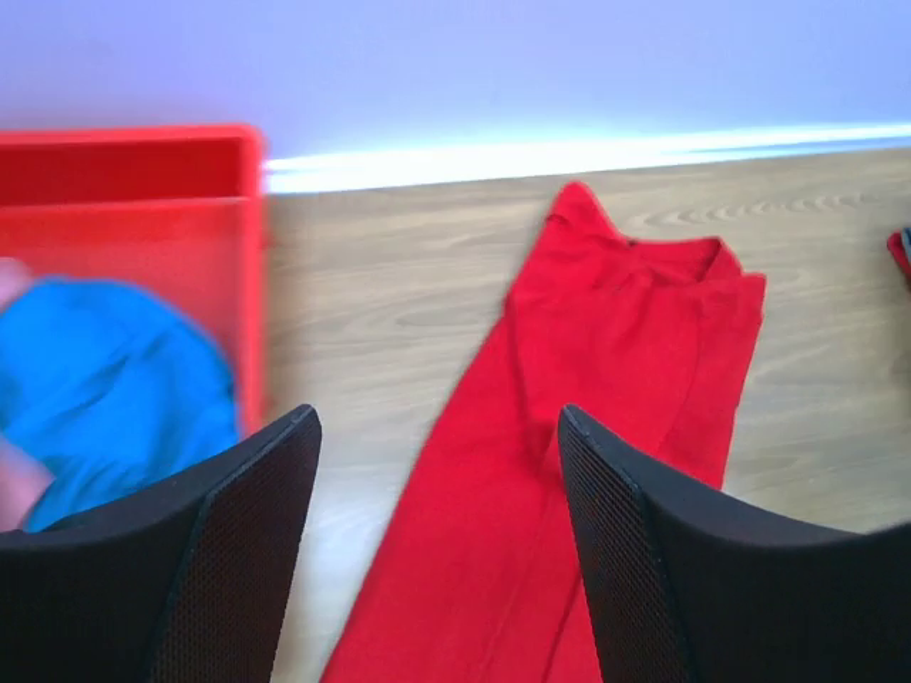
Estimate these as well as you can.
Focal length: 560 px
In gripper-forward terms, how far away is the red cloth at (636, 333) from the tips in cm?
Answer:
about 23.9 cm
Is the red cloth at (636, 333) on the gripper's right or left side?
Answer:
right
